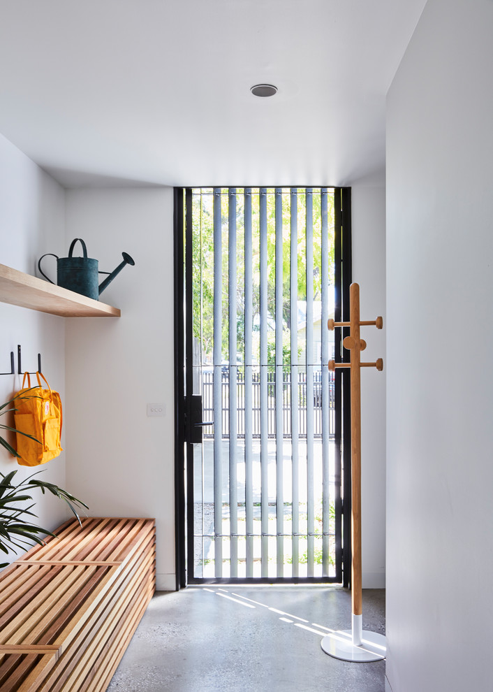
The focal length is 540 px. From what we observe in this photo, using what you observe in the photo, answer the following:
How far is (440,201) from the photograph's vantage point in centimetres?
152

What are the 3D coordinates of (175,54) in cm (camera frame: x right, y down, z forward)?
(-25, -102, 190)

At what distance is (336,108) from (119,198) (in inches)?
62.9

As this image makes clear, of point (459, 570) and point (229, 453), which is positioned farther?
point (229, 453)

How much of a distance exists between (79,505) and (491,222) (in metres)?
2.92

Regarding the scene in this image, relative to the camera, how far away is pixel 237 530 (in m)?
3.41

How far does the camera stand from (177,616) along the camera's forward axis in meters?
2.96

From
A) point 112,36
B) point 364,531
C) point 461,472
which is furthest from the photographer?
point 364,531

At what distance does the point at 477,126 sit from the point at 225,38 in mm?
976

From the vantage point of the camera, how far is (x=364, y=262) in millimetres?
3381

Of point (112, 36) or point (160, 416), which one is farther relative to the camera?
point (160, 416)

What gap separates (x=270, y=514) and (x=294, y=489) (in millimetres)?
224

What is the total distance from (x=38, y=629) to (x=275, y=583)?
72.0 inches

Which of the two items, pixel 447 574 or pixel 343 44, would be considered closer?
pixel 447 574

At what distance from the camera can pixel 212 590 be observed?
3.31m

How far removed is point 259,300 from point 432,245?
1934mm

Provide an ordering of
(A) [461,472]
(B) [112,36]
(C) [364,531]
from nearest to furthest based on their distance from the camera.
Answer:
(A) [461,472]
(B) [112,36]
(C) [364,531]

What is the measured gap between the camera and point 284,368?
3.44 metres

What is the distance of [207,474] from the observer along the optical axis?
3434 millimetres

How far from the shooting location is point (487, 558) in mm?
1171

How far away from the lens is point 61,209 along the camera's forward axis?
334 cm

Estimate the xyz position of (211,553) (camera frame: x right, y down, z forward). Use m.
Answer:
(-0.22, 1.31, 3.41)

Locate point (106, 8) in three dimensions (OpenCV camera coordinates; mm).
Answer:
(-427, -1028, 1651)
